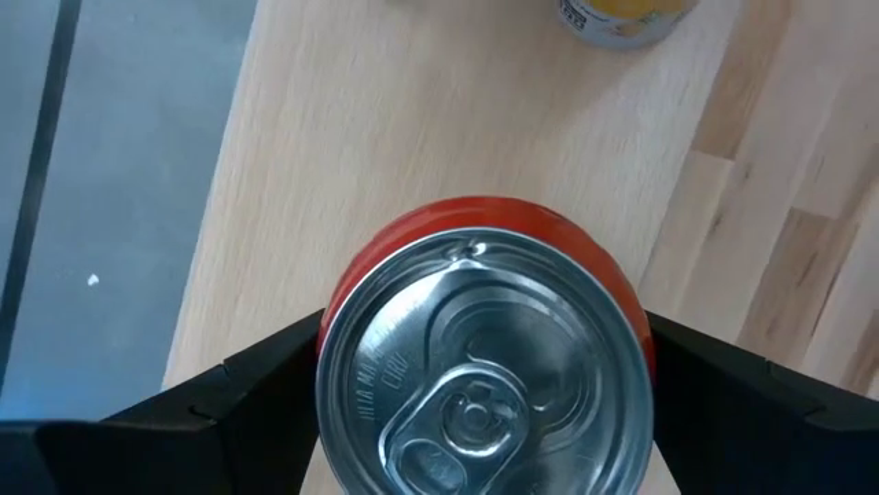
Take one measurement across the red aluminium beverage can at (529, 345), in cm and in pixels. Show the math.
Physical span ≈ 6.2 cm
Endpoints: (320, 345), (651, 345)
Span in pixels = 651 - 320 = 331 px
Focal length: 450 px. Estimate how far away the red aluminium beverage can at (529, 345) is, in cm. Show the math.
Distance from the camera = focal length * physical span / span in pixels = 450 * 6.2 / 331 = 8.4 cm
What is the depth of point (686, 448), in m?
0.082
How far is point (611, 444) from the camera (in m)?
0.082
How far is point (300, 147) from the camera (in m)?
0.198
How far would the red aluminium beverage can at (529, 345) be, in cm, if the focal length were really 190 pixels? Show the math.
Distance from the camera = focal length * physical span / span in pixels = 190 * 6.2 / 331 = 3.6 cm
